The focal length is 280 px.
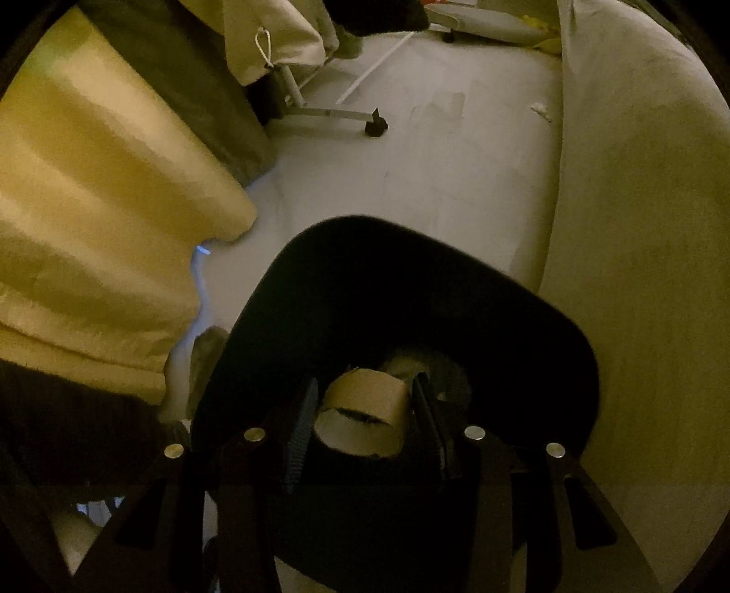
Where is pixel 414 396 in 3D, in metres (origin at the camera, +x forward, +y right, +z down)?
(0.113, 0.021, 0.037)

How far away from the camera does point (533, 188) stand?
440 mm

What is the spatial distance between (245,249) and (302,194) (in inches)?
6.27

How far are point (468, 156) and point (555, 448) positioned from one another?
56.6cm

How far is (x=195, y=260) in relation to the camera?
0.543 metres

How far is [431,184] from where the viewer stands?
47.8 centimetres

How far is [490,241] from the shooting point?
17.05 inches

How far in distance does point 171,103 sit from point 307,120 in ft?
1.244

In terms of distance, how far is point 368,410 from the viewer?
0.332 ft

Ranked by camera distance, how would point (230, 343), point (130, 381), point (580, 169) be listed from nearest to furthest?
point (230, 343)
point (580, 169)
point (130, 381)

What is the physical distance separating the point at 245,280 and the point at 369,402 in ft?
1.543

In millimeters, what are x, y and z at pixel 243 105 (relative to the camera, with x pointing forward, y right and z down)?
(384, -225, -377)

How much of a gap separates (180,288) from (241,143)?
1.015 ft

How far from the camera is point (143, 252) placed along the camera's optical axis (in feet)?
1.179

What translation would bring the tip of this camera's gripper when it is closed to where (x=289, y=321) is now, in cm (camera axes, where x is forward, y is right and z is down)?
(6.5, -5.4, -2.7)

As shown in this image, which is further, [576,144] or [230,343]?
[576,144]

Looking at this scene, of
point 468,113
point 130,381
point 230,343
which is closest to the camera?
point 230,343

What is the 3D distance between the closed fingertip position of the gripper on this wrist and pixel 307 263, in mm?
92

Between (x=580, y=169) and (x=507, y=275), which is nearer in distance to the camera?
(x=580, y=169)

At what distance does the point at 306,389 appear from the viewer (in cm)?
10.5

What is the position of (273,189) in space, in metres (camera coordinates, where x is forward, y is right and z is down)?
(0.543, -0.195, -0.255)

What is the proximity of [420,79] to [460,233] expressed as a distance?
1.706 feet

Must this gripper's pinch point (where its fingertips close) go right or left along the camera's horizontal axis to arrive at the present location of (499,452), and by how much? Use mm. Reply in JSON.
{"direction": "right", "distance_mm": 37}

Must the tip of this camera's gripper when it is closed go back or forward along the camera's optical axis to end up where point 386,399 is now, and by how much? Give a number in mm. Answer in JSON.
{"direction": "back", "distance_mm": 23}

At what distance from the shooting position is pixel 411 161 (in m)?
0.499

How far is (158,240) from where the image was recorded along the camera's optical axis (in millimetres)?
398

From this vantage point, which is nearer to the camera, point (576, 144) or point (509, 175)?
point (576, 144)
